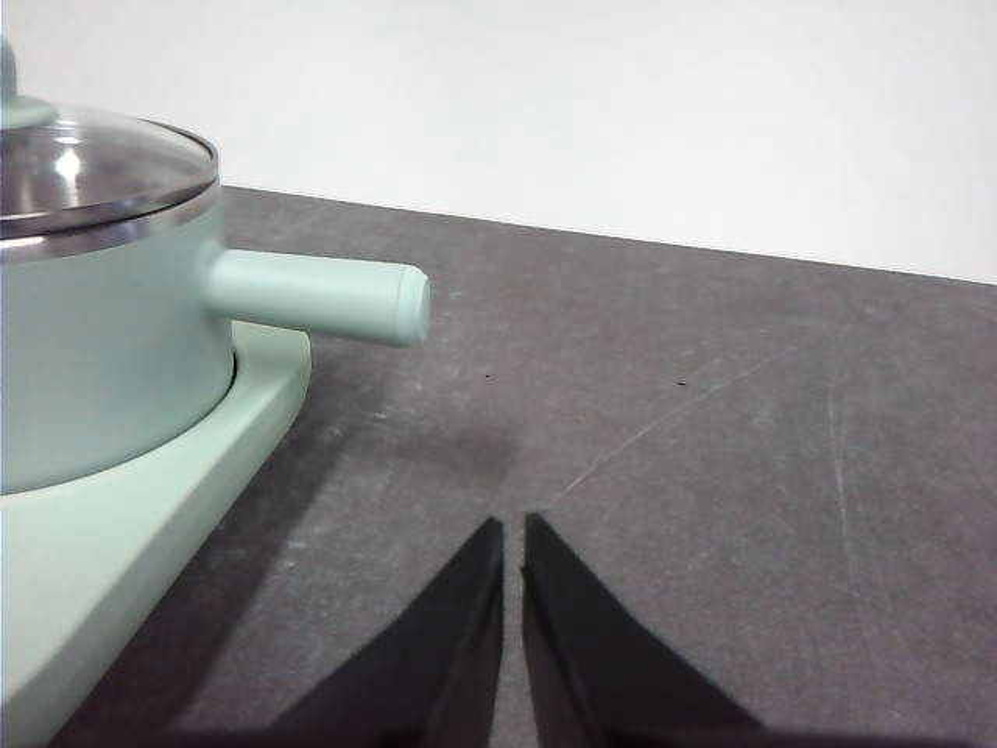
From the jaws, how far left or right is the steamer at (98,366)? Left: 13.8 cm
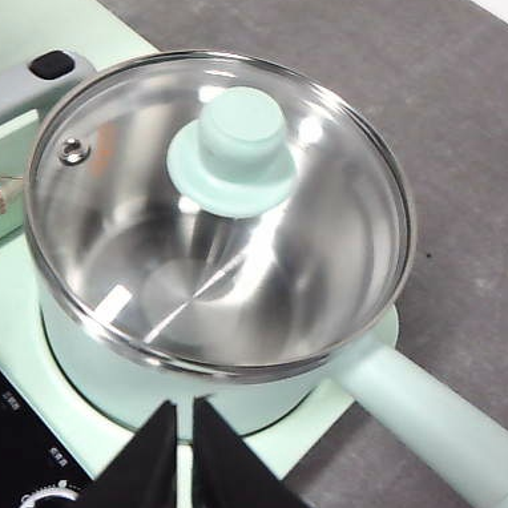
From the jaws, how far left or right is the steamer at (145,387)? Left: 1.5 cm
